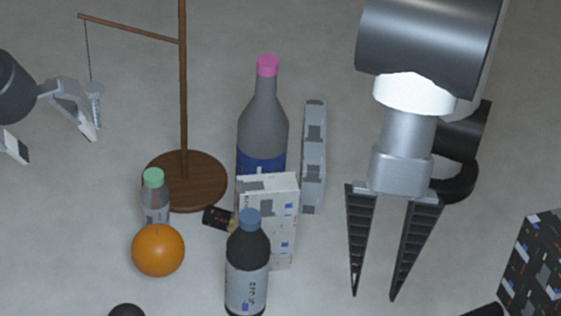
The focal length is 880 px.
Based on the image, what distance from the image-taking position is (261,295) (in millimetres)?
1228

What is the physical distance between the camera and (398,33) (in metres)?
0.807

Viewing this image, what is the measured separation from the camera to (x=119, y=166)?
1464 millimetres

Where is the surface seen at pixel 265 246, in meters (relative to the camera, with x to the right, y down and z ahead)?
(-0.019, 0.117, 1.173)

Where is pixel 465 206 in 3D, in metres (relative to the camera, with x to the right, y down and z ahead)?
(0.301, 0.079, 1.449)

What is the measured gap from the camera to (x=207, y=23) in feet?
5.821

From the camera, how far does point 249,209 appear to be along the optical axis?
1155 mm

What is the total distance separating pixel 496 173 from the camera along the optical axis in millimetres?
1511

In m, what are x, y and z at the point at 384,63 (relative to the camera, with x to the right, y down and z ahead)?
(0.097, -0.088, 0.831)

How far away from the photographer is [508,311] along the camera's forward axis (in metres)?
1.296

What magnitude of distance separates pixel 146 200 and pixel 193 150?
21.5cm

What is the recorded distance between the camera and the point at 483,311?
4.153ft

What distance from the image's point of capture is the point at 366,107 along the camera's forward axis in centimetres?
161.5
